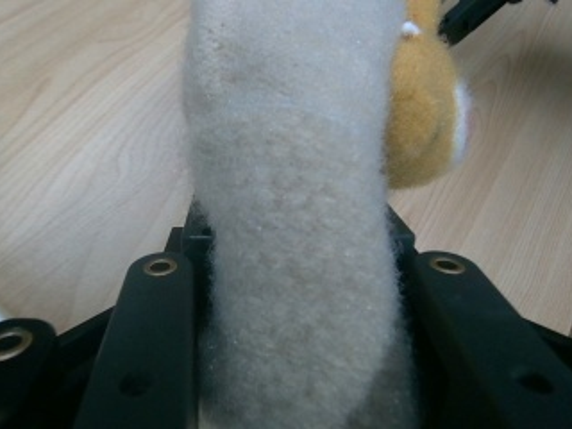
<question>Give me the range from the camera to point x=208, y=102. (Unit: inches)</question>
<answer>I'd estimate 3.1 inches.</answer>
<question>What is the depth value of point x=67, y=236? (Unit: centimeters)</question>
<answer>About 19.8 centimeters.</answer>
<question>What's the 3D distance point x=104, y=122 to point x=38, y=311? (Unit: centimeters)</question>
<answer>Straight line: 11.6 centimeters.</answer>
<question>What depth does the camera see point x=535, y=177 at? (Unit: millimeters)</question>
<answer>It's about 298 millimeters away.</answer>
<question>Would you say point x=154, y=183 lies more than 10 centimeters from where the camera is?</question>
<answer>Yes</answer>
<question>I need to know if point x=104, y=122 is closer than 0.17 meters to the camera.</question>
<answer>No</answer>
